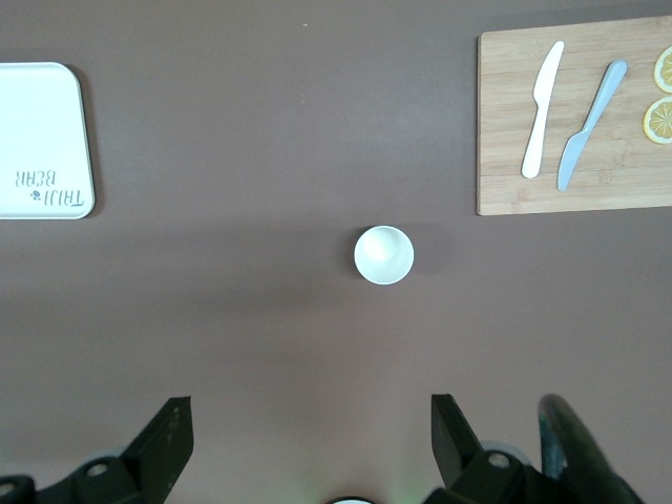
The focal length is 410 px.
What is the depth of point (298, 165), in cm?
58.5
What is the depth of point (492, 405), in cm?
64.6
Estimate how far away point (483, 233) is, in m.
0.590
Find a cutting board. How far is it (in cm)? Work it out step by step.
Position in the image: (624, 170)
Edge pixels: (574, 25), (574, 210)
Size in pixels = 210 - 25 = 185 px
True size ≈ 23.9 cm
Distance = focal length × true size / size in pixels = 410 × 23.9 / 185 = 53.0 cm
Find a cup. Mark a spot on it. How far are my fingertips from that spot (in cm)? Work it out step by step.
Where the fingertips would meet: pixel (311, 401), depth ≈ 16.4 cm
Cup: pixel (383, 251), depth ≈ 58.3 cm
Ahead = object depth - fingertip depth = 58.3 - 16.4 = 41.9 cm
Right of the fingertips ≈ 7.6 cm
Down from the fingertips ≈ -6.3 cm
Straight-line distance = √(ahead² + right² + down²) = √(41.9² + 7.6² + (-6.3)²) = 43.0 cm
